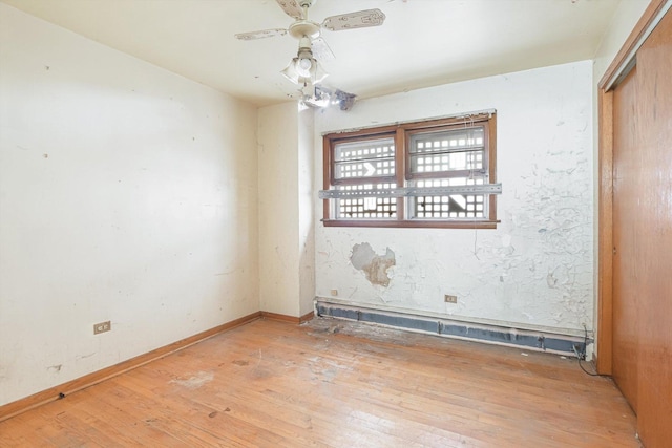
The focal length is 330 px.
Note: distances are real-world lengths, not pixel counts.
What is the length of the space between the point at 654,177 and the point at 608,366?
169cm

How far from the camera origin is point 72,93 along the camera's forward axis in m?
2.48

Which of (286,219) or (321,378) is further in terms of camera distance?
(286,219)

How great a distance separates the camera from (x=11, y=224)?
7.13 feet

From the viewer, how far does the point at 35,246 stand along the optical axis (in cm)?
228

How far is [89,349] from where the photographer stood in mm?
2566

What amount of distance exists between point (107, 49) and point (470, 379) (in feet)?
12.8

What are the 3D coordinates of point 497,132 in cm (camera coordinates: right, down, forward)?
(157, -89, 326)

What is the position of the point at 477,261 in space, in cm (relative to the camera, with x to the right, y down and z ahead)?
(142, 38, 337)

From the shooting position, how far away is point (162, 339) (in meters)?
3.10

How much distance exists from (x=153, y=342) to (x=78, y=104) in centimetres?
206

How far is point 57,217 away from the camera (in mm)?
2389

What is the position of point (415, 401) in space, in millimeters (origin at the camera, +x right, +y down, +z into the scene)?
(546, 1223, 2305)

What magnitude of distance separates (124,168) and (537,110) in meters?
3.68

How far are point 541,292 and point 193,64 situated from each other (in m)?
3.81

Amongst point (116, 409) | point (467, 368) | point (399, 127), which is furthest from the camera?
point (399, 127)

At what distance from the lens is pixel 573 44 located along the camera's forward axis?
104 inches

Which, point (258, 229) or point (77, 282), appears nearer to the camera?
point (77, 282)

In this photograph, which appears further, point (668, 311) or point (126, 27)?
point (126, 27)

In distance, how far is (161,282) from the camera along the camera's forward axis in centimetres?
309

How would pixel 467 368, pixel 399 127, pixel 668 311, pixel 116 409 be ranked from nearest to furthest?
pixel 668 311 → pixel 116 409 → pixel 467 368 → pixel 399 127

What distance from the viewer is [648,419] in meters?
1.71

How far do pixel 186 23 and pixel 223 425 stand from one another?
2688mm
